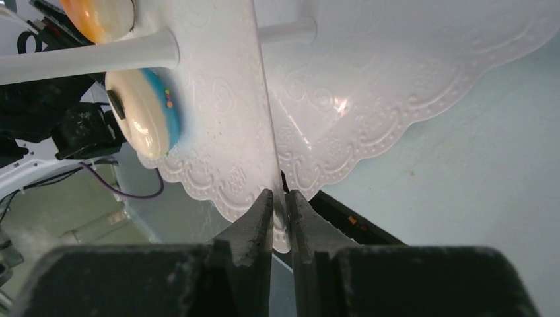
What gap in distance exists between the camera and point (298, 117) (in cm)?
29.4

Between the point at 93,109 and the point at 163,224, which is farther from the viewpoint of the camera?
the point at 163,224

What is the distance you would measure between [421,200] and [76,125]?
0.488 metres

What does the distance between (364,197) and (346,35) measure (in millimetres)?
151

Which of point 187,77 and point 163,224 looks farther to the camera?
point 163,224

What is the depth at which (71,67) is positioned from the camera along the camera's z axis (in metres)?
0.129

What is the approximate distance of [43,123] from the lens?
329 mm

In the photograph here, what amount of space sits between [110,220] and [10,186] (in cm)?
57.9

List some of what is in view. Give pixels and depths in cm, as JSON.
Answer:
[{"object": "blue-iced donut", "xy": [142, 123], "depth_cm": 17.3}]

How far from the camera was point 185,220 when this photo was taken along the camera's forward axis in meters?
0.628

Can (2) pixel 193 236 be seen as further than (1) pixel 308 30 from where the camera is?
Yes

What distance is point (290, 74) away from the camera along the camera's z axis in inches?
10.94

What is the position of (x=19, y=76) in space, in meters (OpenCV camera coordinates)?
(-0.112, -0.035, 0.119)

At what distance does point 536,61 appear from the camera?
162 mm

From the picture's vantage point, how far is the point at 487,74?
180mm

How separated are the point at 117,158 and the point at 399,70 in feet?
2.721

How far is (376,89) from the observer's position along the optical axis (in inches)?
8.86

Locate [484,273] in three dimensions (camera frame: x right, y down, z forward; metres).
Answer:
(0.023, 0.013, 0.032)
